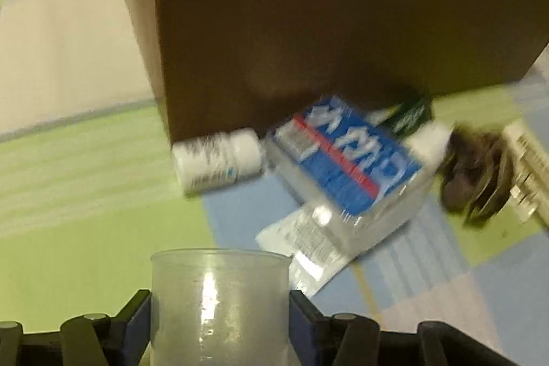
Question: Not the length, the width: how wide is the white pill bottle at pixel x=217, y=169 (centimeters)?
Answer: 3.0 cm or so.

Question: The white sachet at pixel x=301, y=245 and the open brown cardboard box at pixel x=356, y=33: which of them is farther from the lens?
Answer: Probably the white sachet.

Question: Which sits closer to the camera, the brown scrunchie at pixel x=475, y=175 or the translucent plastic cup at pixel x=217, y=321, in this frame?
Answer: The translucent plastic cup is the nearer one.

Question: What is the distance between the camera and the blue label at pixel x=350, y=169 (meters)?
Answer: 0.196 m.

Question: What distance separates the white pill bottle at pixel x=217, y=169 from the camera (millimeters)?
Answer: Maybe 225 mm.

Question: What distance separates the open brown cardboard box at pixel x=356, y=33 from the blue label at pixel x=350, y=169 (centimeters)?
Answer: That's roughly 7.2 cm.

